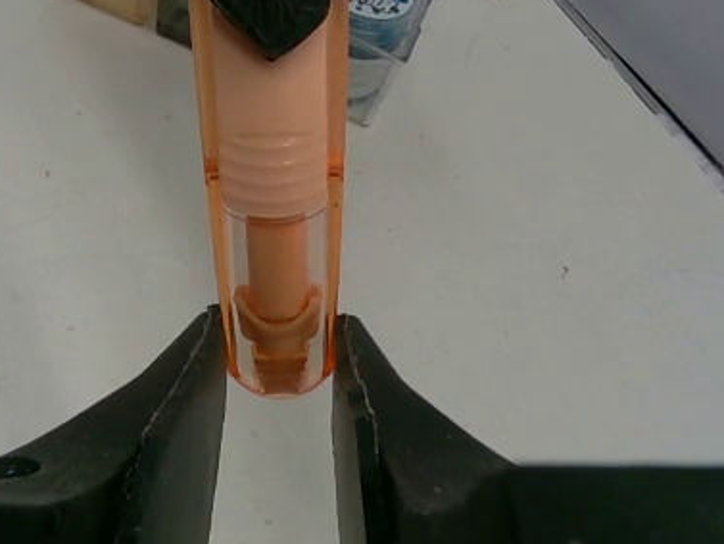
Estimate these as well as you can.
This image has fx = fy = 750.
Work out how far the spot at pixel (469,350) is from the camera's viewpoint.
about 42.2 centimeters
What's the range from the camera to the spot at pixel (392,502)?
about 6.3 centimeters
Find the distance between the spot at pixel (131,479) and the camera.
about 7.1 centimeters
Depth reading at the spot at pixel (87,398)?
about 34.4 centimeters
